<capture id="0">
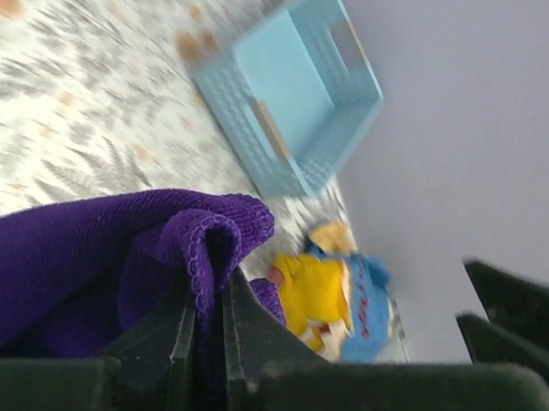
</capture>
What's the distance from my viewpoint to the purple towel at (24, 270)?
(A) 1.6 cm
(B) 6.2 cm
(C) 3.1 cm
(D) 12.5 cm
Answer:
(D) 12.5 cm
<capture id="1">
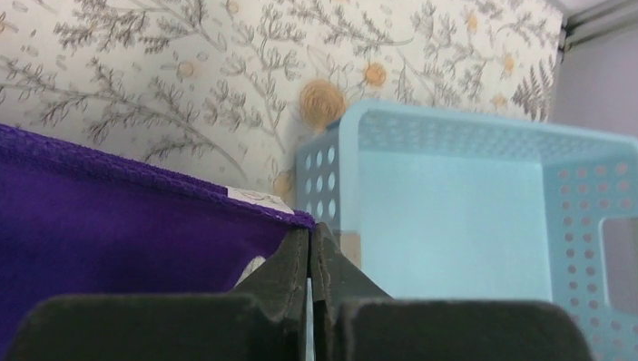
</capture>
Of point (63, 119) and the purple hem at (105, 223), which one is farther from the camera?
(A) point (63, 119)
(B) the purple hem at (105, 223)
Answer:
(A) point (63, 119)
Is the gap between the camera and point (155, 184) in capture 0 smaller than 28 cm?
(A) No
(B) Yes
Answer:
(A) No
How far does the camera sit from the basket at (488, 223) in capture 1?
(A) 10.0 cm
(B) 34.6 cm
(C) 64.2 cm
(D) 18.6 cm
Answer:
(B) 34.6 cm
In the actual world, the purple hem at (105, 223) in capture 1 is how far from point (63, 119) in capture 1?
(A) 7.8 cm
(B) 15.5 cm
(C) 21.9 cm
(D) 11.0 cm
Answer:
(A) 7.8 cm
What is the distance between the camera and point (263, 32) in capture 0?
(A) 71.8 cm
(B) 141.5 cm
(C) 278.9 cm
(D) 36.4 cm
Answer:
(A) 71.8 cm
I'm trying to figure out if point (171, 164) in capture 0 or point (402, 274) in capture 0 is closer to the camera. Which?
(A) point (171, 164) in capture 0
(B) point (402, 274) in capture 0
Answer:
(A) point (171, 164) in capture 0
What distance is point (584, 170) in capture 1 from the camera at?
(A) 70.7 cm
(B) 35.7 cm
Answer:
(B) 35.7 cm
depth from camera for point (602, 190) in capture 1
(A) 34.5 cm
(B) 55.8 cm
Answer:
(A) 34.5 cm
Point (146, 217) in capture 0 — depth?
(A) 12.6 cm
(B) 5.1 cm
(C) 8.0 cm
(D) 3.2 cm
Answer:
(A) 12.6 cm
